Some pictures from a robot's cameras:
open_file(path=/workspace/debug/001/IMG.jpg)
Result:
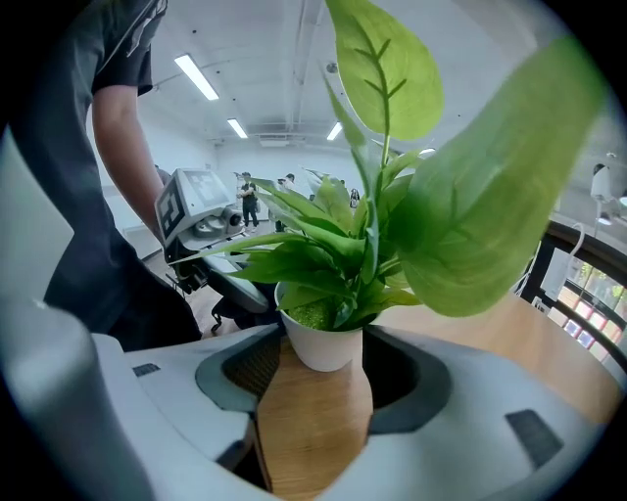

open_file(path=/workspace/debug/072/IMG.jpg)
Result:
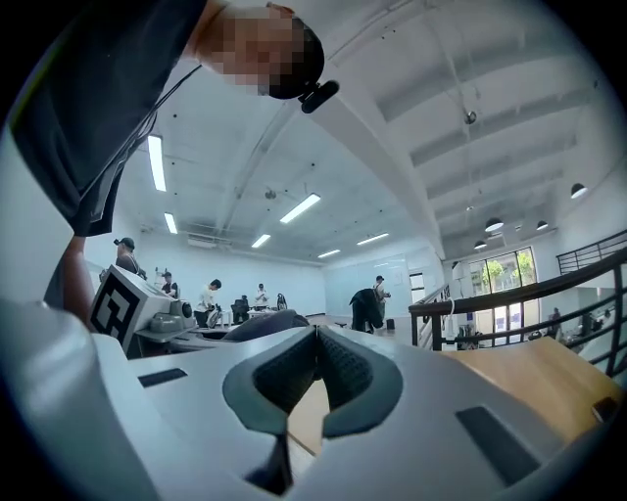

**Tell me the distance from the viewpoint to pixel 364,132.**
79 cm

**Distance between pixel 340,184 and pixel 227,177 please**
233 cm

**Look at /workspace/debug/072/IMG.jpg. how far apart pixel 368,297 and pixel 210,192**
363 cm

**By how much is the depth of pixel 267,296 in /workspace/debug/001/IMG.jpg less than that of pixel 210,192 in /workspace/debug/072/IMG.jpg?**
242 cm

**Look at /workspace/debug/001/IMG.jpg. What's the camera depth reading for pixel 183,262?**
14 cm

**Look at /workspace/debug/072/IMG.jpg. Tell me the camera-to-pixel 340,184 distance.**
312 cm

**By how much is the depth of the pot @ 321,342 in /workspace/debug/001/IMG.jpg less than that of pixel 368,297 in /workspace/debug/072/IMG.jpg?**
194 cm

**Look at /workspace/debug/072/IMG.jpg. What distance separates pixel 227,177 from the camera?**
233 cm

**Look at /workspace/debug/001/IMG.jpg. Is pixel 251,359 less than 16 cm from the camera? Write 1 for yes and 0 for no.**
1

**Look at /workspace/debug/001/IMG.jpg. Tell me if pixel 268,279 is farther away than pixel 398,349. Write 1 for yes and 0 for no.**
1

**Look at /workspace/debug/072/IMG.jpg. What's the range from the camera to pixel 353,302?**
205 cm

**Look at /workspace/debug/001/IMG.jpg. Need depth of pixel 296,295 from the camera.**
12 cm

